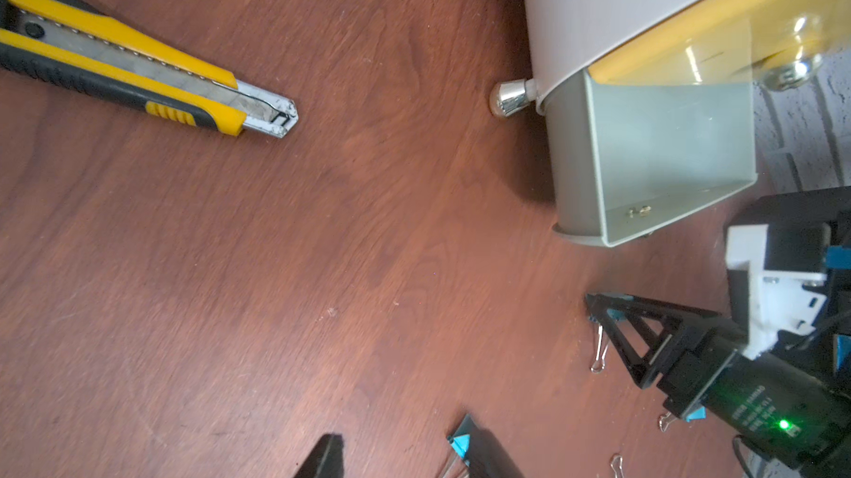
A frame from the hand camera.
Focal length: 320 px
Q: how far to strafe and how far to raise or lower to aim at the yellow utility knife
A: 14.6 cm left; 10.8 cm up
Q: would 19 cm of forward travel leave the gripper short of the yellow utility knife
Answer yes or no.
A: No
